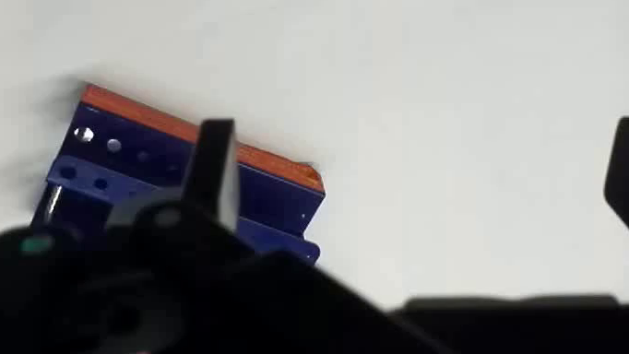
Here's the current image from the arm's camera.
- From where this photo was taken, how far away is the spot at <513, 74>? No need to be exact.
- Maybe 506 mm.
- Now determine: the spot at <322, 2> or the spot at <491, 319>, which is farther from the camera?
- The farther one is the spot at <322, 2>.
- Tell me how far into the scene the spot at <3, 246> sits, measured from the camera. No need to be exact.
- 105 mm from the camera.
